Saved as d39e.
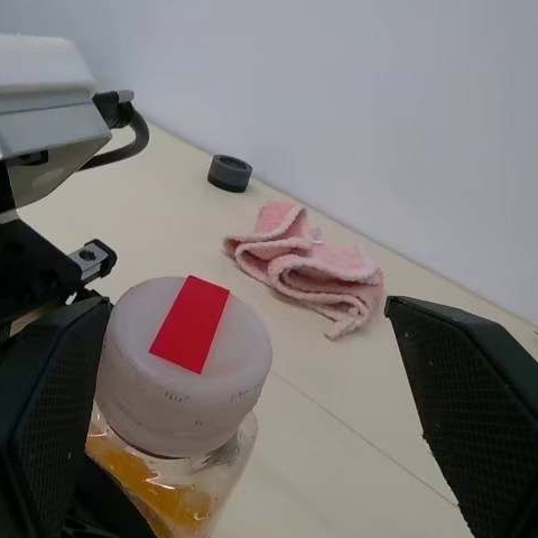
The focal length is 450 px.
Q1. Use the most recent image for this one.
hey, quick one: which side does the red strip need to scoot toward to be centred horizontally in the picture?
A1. right

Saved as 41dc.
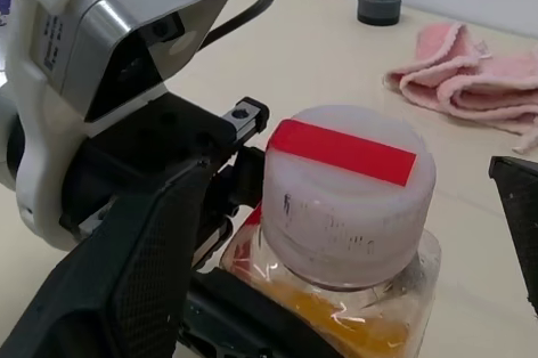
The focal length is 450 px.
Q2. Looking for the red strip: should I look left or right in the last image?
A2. right

